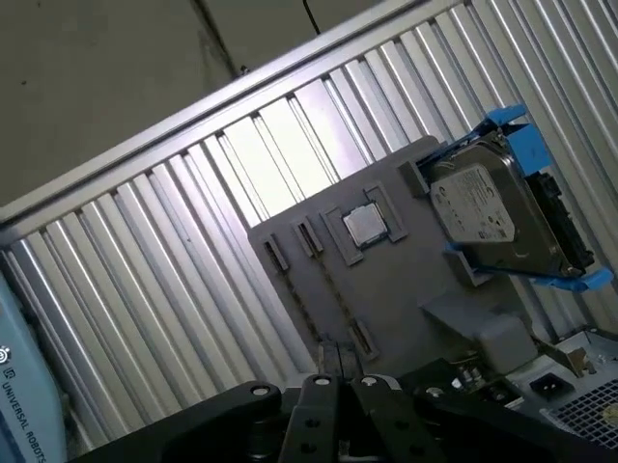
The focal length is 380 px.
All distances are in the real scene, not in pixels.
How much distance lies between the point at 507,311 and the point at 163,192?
1.172 ft

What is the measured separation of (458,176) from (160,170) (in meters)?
0.273

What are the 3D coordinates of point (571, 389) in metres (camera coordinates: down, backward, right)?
(0.132, -0.324, 0.224)

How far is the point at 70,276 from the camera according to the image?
0.378m

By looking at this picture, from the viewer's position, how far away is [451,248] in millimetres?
362

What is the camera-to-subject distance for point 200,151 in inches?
14.69

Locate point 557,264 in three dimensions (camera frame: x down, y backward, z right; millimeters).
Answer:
(18, -230, 151)

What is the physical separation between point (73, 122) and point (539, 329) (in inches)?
48.68

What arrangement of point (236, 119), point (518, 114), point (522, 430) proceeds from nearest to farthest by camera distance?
point (522, 430) → point (518, 114) → point (236, 119)

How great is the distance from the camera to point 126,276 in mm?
373

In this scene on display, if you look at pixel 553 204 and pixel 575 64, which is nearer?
pixel 553 204

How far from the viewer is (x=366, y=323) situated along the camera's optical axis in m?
0.368

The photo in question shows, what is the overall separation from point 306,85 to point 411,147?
119 mm

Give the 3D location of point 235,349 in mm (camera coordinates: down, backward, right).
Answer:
(112, -374, -73)

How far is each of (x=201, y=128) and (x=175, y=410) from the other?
0.274m

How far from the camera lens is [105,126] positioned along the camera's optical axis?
109.8cm

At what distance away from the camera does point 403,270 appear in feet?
1.208

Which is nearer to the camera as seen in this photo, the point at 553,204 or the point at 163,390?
the point at 553,204

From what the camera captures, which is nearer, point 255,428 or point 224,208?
point 255,428

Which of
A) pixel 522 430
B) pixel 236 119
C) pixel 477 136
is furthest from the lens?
pixel 236 119

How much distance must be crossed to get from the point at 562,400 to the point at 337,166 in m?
0.283

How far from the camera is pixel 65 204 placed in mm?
372

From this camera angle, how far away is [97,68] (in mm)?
1095
